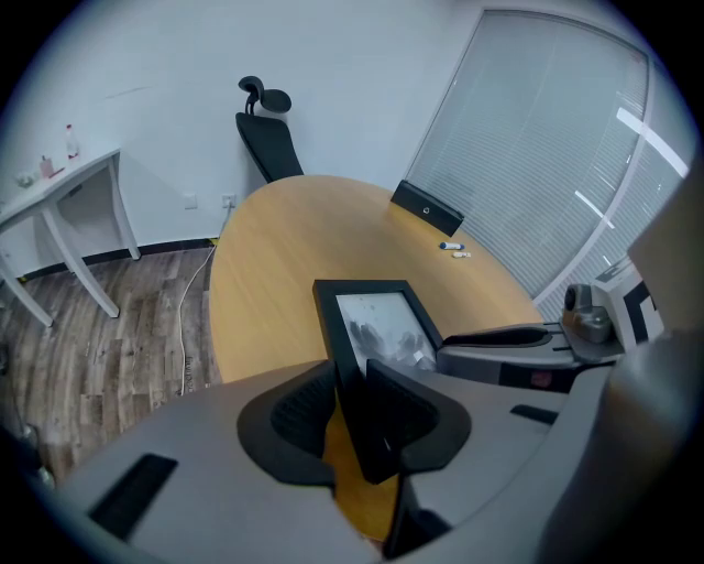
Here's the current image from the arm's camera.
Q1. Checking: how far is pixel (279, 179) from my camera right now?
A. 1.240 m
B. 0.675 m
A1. B.

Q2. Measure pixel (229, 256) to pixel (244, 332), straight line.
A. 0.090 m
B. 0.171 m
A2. A.

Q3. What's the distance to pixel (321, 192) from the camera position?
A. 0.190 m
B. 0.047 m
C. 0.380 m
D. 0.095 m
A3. C.

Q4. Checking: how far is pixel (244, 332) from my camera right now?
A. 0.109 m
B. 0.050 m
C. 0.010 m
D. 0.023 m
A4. A.

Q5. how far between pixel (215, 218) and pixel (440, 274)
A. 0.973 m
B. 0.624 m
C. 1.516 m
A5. C.

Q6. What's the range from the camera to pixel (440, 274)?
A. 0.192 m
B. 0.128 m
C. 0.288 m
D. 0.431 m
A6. C.

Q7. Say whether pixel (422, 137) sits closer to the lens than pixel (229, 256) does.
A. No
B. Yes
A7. A.

